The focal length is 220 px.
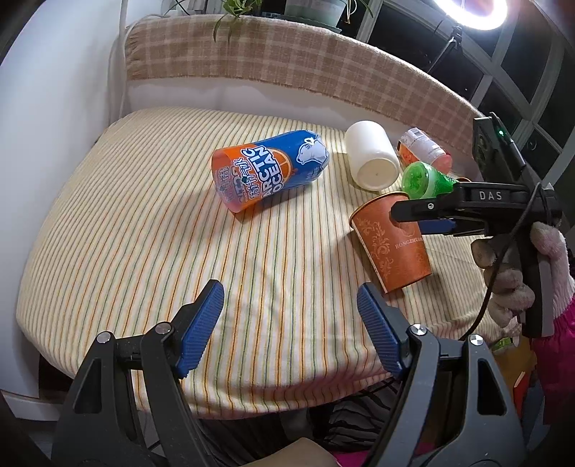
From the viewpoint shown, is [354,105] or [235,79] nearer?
[235,79]

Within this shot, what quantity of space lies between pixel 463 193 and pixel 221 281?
0.655ft

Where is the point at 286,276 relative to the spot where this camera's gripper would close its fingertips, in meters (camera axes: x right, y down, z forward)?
(-0.001, 0.008, 0.063)

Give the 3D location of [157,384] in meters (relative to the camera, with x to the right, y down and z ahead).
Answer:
(-0.039, 0.047, 0.045)

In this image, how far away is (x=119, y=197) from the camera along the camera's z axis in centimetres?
20.0

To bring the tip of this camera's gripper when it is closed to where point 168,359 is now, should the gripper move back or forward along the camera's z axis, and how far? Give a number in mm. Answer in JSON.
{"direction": "back", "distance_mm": 73}

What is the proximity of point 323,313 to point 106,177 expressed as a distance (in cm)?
30.3

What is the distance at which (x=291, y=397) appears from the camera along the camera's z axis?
142 millimetres

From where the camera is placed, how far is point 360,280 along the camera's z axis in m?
0.208

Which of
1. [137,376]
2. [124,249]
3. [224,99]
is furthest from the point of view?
[224,99]

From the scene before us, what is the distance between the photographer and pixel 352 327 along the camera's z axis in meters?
0.174

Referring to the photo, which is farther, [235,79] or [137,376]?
[235,79]

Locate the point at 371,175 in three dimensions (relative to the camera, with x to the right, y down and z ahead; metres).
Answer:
(0.110, -0.069, 0.275)

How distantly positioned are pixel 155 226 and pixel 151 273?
0.169 feet

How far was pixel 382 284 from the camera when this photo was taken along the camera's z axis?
0.615ft

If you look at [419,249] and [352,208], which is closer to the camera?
[419,249]

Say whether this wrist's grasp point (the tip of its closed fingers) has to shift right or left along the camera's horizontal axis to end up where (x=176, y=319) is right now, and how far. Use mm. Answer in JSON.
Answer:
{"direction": "left", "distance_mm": 47}

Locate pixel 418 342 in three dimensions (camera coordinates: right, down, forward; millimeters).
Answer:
(48, 43, 64)

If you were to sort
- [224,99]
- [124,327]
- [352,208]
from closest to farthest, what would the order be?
1. [124,327]
2. [352,208]
3. [224,99]

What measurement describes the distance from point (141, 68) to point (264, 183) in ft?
1.302

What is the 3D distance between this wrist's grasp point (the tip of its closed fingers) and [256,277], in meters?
0.062

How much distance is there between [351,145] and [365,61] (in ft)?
0.634

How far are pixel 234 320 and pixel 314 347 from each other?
6.8 centimetres

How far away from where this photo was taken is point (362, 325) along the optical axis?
17.7 cm

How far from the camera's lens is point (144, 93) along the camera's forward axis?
32.9 centimetres

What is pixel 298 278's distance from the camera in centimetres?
19.4

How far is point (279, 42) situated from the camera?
0.283m
